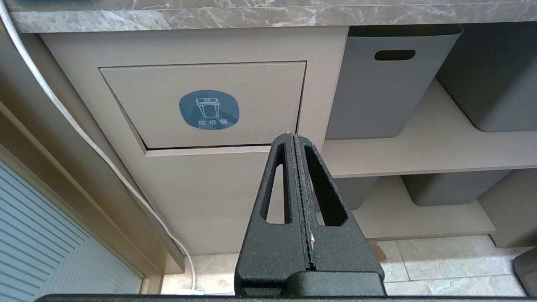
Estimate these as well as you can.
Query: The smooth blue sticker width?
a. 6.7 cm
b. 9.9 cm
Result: b
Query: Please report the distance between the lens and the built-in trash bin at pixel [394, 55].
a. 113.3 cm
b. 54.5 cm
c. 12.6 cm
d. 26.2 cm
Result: b
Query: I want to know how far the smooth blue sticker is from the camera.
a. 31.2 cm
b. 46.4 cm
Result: b
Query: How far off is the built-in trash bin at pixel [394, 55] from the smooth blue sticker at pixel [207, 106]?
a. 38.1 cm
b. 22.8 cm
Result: a
